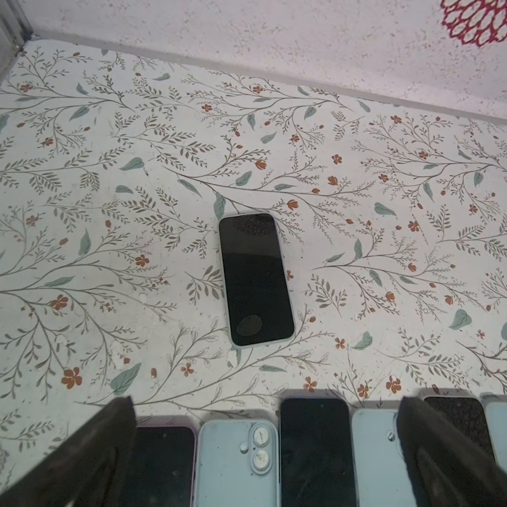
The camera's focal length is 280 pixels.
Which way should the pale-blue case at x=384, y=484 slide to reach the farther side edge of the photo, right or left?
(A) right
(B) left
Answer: B
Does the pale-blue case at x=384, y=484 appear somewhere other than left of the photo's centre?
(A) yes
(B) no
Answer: A
